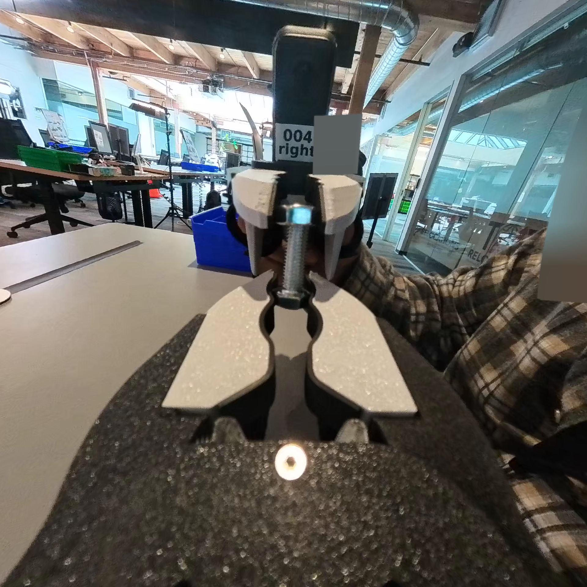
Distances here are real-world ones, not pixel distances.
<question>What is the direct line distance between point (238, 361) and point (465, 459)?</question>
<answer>2.4 inches</answer>
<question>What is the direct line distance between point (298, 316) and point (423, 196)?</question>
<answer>162.6 inches</answer>
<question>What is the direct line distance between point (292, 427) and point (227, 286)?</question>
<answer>12.1 inches</answer>
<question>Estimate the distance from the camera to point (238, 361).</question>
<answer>3.0 inches</answer>
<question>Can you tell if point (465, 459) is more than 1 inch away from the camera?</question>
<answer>Yes</answer>
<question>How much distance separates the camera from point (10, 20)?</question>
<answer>188.0 inches</answer>
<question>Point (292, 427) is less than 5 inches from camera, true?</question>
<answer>No</answer>
